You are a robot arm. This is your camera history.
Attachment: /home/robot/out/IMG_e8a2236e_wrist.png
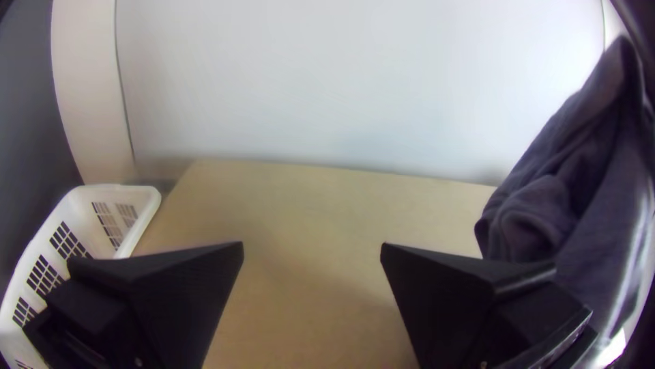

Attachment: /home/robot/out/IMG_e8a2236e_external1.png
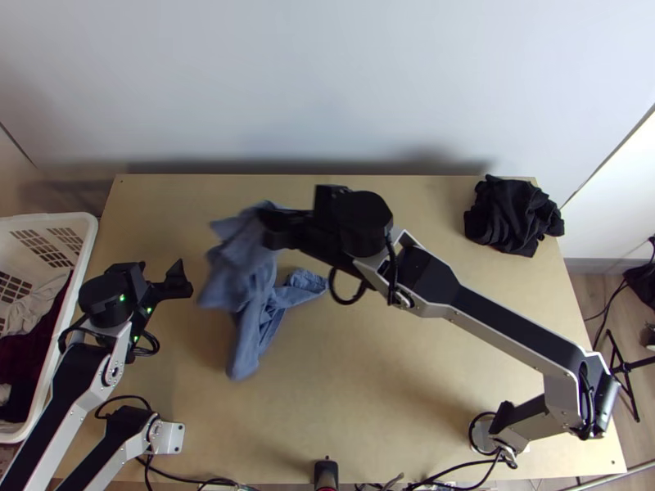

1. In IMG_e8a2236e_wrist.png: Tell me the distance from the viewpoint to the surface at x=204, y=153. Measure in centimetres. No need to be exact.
approximately 65 centimetres
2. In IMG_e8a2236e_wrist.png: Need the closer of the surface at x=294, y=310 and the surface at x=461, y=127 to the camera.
the surface at x=294, y=310
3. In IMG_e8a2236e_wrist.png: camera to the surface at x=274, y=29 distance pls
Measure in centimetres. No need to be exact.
approximately 44 centimetres
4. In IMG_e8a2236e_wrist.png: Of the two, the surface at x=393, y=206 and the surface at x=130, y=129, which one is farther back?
the surface at x=130, y=129
